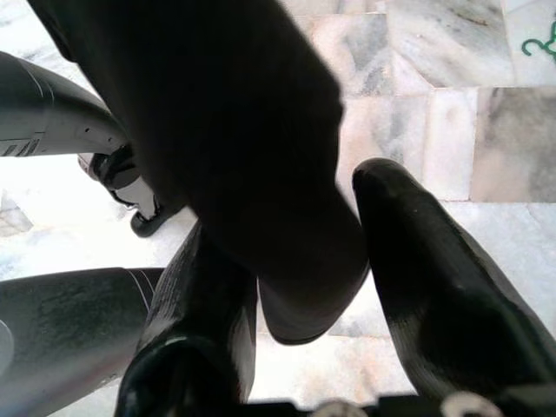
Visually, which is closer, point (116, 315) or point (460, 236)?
point (460, 236)

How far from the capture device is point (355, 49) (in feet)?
3.219

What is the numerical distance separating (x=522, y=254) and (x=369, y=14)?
759 millimetres

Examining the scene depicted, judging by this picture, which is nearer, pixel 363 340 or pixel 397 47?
pixel 363 340

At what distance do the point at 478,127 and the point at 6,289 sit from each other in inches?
39.24

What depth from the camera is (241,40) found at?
0.250 feet

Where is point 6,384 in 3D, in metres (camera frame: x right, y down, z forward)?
(-0.161, 0.108, 0.208)

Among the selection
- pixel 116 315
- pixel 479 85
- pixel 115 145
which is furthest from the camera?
pixel 479 85

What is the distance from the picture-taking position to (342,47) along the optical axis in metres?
0.985

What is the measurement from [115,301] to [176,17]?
259mm

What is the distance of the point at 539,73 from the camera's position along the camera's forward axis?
3.049ft

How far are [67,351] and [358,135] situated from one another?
811 millimetres

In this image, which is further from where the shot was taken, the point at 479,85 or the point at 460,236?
the point at 479,85

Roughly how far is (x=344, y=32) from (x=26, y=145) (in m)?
0.883

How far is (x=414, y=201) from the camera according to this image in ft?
0.233

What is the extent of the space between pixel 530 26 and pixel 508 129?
330mm

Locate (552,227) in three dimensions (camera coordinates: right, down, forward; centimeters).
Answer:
(64.7, 5.8, 82.1)

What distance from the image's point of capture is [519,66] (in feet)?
3.078

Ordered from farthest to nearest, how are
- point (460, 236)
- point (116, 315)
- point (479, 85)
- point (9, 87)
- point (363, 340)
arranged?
point (479, 85) → point (363, 340) → point (9, 87) → point (116, 315) → point (460, 236)

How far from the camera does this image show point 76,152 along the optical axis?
1.492 feet

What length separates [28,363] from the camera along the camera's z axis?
216mm

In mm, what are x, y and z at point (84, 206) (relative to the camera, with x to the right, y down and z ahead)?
(-501, 9, 903)

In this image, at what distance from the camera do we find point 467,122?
2.962ft
